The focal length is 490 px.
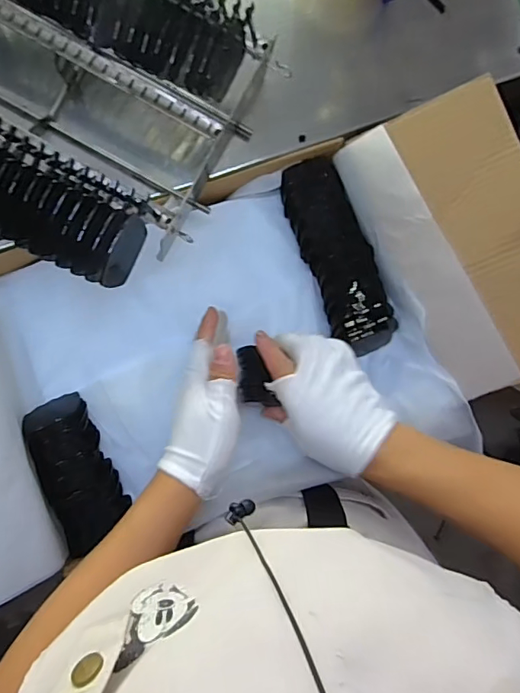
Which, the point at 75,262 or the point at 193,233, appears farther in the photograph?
the point at 193,233

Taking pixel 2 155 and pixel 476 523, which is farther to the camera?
pixel 476 523

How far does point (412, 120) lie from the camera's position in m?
0.480

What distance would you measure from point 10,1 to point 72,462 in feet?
1.263

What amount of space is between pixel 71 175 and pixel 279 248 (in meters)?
0.226

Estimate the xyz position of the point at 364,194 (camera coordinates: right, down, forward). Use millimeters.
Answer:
(97, -147, 495)

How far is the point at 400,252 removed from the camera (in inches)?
18.96

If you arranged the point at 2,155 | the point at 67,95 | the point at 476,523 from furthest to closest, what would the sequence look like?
the point at 67,95 → the point at 476,523 → the point at 2,155

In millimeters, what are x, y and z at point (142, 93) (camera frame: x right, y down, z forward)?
(-99, -208, 403)

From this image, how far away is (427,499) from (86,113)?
19.06 inches

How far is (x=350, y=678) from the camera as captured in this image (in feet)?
0.615

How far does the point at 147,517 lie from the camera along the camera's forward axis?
1.184ft

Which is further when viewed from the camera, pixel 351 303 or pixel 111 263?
pixel 351 303

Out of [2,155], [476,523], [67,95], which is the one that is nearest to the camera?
[2,155]

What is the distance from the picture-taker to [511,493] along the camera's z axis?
14.66 inches

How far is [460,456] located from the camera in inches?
15.72

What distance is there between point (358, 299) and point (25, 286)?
1.052ft

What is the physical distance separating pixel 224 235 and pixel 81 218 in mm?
184

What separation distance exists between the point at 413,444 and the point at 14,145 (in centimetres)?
38.5

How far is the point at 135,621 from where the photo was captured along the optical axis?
0.260 m

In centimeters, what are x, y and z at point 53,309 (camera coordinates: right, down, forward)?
(-20.2, -3.6, 46.2)

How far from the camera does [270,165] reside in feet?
1.625

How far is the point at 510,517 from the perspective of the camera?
0.370 m
